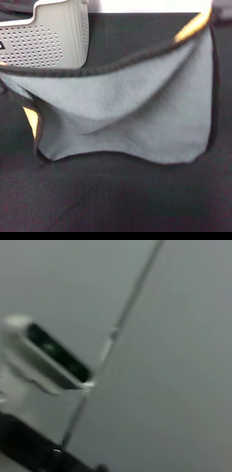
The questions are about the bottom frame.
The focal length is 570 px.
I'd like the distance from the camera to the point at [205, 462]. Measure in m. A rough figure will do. Roughly 0.81 m.
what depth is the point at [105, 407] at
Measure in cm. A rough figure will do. It's 77 cm away.
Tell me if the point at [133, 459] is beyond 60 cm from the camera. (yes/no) yes
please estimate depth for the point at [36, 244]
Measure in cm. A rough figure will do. Close to 70 cm.
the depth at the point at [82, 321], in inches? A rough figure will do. I'd estimate 29 in.
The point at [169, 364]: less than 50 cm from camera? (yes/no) no
